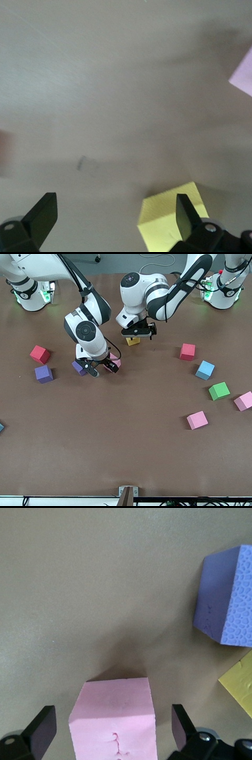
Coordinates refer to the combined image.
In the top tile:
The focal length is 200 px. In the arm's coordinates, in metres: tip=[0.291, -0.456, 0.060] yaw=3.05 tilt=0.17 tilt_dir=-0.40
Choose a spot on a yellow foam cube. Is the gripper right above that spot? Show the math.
Yellow foam cube: pixel (170, 215)
Where the gripper would land: (130, 180)
Offset right in the image ≈ 0.042 m
Offset up in the image ≈ -0.012 m
Image right, in the arm's axes = (cos(yaw), sin(yaw)) = (cos(3.05), sin(3.05)) = (-0.996, 0.091)
Image up, in the arm's axes = (-sin(yaw), cos(yaw)) = (-0.091, -0.996)
Move = offset right · image right + offset up · image up = 0.042 · (-0.996, 0.091) + (-0.012) · (-0.091, -0.996) = (-0.041, 0.016) m
Target = tip + move = (0.291, -0.456) + (-0.041, 0.016) = (0.250, -0.440) m
Distance to move = √((-0.041)² + 0.016²) = 0.044 m
Lined up (within 0.02 m)? 0.044 ≥ 0.02, so no
